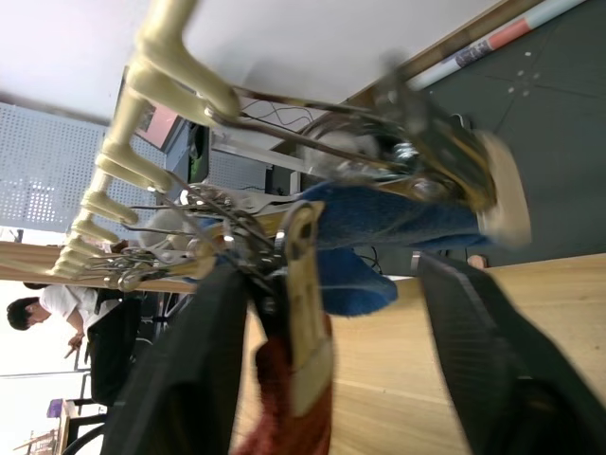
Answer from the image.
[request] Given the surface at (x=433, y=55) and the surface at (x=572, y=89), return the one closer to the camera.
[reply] the surface at (x=572, y=89)
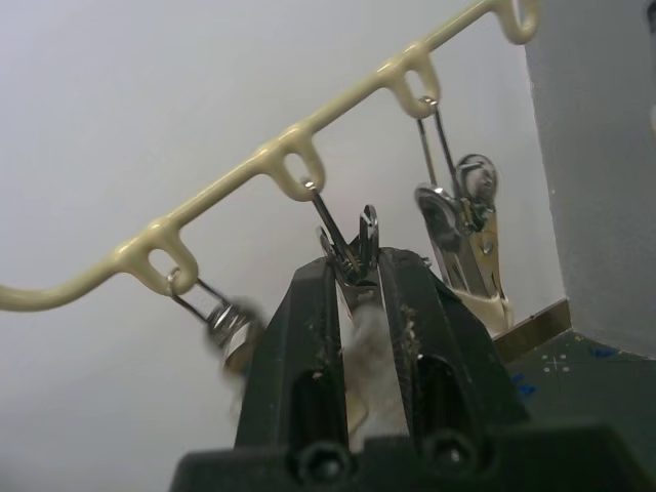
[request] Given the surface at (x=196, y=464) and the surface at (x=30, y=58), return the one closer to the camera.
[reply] the surface at (x=196, y=464)
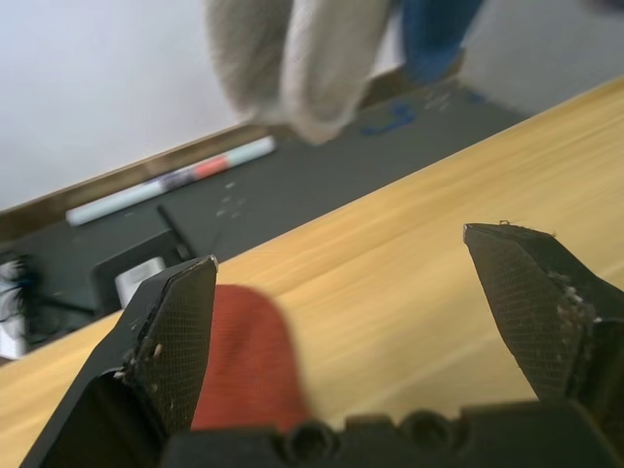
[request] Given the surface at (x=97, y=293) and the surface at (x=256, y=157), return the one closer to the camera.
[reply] the surface at (x=97, y=293)
